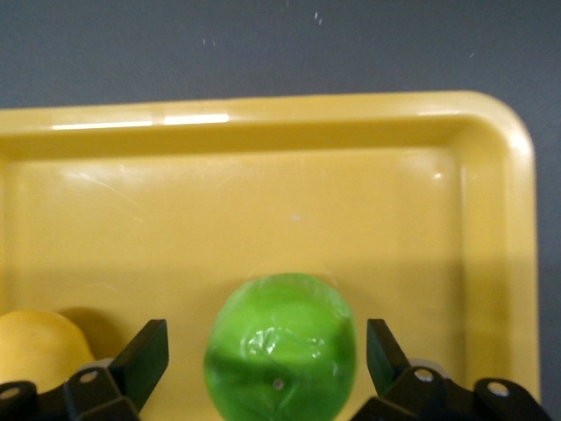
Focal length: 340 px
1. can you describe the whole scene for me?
a shiny yellow tray with rounded corners sits on a dark grey surface. a round green fruit is in the tray between two black gripper fingers, and part of a round yellow object shows at the lower left. light reflects off the tray's rim and the green fruit.
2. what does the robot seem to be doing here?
grasping or placing a fruit in a tray
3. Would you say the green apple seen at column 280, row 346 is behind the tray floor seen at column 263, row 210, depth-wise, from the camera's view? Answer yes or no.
no
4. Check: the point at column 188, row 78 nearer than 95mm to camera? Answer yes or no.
no
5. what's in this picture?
a black gripper is around a round green fruit in a yellow tray, with a yellow rounded object partly in view at the left.
